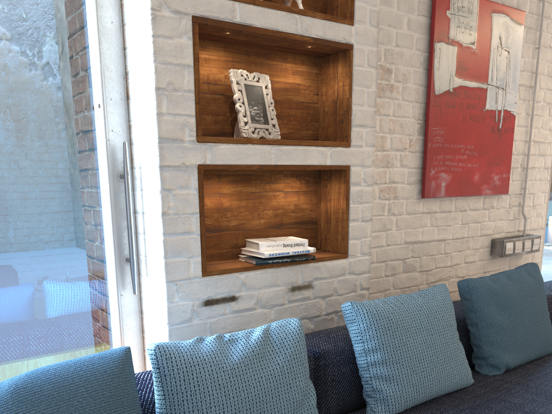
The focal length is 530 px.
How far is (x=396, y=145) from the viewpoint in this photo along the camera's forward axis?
259cm

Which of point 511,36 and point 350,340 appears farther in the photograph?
point 511,36

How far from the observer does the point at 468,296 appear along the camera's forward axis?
2.15 m

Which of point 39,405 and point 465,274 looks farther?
point 465,274

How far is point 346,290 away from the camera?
2.20m

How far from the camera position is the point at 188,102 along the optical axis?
5.72 feet

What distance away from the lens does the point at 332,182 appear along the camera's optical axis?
87.9 inches

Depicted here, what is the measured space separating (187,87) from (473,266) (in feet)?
6.64

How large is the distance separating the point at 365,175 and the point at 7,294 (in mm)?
1408

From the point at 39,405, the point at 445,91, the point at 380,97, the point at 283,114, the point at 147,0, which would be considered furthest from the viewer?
the point at 445,91

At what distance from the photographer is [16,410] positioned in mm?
1101

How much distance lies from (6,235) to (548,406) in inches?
75.1

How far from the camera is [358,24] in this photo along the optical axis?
7.10 ft

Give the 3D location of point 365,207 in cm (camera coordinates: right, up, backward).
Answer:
(37, 0, -224)

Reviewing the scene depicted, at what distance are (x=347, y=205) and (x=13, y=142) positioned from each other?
4.01 ft

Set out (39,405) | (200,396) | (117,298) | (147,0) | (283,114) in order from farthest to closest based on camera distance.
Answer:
(283,114)
(117,298)
(147,0)
(200,396)
(39,405)

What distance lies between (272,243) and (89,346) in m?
0.76

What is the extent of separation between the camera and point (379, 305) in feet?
5.99

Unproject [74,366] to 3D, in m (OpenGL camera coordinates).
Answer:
(-0.49, -0.38, -1.23)

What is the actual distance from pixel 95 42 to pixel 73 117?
0.80 feet

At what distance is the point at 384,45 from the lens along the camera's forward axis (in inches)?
98.5

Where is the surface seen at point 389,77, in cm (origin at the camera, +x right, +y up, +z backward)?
(51, 57, -253)

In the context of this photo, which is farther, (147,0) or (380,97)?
(380,97)
